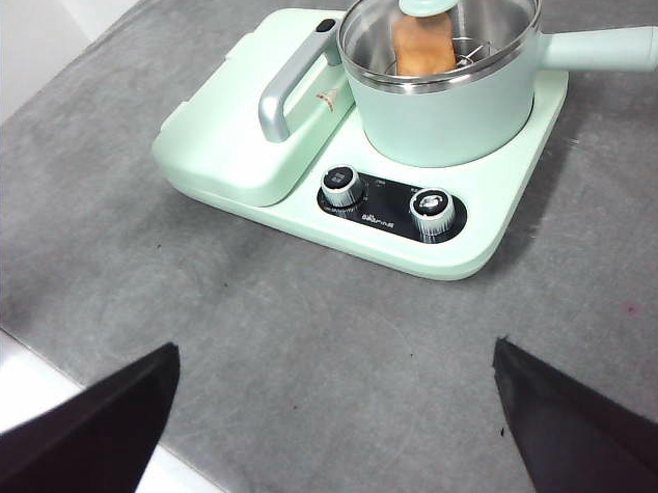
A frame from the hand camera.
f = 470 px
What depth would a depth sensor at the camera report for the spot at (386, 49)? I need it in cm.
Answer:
Approximately 40.1 cm.
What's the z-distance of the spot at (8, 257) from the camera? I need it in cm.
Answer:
I'd say 58.9 cm.
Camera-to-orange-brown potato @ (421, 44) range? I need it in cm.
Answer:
Looks like 36.6 cm.
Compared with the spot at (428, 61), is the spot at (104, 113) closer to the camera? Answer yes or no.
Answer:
no
